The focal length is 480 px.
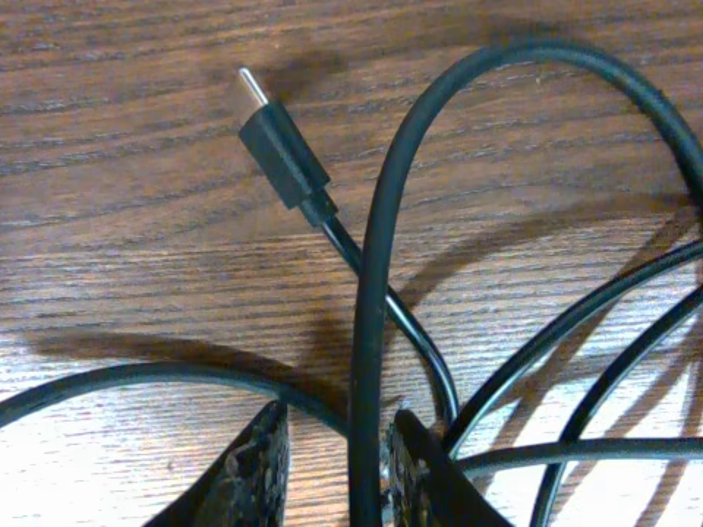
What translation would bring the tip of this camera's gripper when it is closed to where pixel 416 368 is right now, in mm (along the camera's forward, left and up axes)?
(9, -16, 11)

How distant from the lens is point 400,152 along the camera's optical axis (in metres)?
0.09

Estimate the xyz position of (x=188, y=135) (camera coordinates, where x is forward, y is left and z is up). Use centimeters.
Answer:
(8.9, 3.1, 2.4)

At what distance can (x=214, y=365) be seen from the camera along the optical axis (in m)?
0.10

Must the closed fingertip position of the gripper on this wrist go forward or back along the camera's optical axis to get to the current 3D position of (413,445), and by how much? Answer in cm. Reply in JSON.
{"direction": "back", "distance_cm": 1.8}

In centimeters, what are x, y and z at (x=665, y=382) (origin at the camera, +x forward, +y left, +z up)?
(11.0, -7.3, -2.8)

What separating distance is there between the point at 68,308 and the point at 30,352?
1.3 cm

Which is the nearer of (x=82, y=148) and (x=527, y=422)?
(x=82, y=148)

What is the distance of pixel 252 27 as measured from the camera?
0.09 meters

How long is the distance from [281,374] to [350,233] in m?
0.03

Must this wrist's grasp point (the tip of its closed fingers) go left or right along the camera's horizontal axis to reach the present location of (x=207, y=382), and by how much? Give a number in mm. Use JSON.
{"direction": "left", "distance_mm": 29}

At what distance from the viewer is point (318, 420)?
0.343 feet

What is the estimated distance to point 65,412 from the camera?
9.9 centimetres

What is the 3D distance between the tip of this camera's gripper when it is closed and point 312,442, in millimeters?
14

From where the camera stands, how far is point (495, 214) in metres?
0.10

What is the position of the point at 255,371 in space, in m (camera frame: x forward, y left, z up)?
(0.101, 0.020, -0.023)

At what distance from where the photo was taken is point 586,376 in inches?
4.25

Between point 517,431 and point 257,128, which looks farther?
point 517,431

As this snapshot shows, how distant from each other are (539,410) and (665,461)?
3.7 cm

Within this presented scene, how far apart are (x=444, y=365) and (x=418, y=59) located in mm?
62

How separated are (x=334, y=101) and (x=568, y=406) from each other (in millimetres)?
85

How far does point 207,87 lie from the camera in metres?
0.09

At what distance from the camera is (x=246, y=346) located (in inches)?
3.91

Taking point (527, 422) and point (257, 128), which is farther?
point (527, 422)
